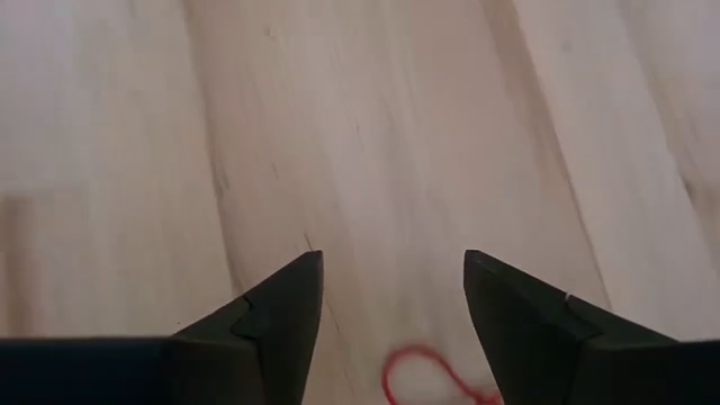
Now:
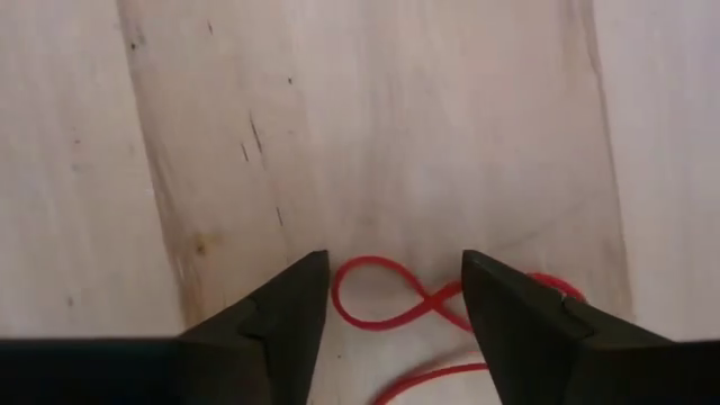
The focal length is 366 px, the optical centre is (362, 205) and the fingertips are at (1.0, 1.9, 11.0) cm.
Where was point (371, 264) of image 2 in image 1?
[410, 355]
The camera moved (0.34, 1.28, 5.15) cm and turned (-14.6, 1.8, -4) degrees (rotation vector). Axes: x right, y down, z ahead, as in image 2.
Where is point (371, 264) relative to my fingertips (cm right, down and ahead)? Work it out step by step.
Match in image 1: (410, 355)
Lens distortion: too large to triangulate
Depth by eye ≈ 9.2 cm
Right of the camera = (x - centre x) * depth / focal length = (371 - 362) * 9.2 / 366 = 0.2 cm
Down from the camera = (y - centre y) * depth / focal length = (264 - 205) * 9.2 / 366 = 1.5 cm
Offset = (right, down, depth) - fingertips = (0.2, 1.5, 9.2) - (1.0, 1.9, 11.0) = (-0.8, -0.4, -1.8) cm
If I closed now, would that point be between the fingertips? yes
